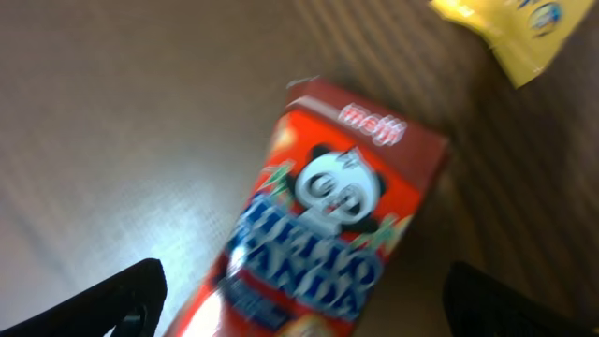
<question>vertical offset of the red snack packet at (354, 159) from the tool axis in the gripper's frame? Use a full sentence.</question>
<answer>The up/down move of the end effector in its own frame that lines it up with the red snack packet at (354, 159) is 2.5 cm up.</answer>
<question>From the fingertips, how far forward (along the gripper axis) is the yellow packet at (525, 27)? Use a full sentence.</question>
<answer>Moving straight along its axis, the tool tip reaches the level of the yellow packet at (525, 27) after 8.3 cm.</answer>
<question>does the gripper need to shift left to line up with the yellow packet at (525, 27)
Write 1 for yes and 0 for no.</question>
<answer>0</answer>
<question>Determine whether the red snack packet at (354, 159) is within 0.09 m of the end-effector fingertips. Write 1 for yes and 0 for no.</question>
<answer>1</answer>
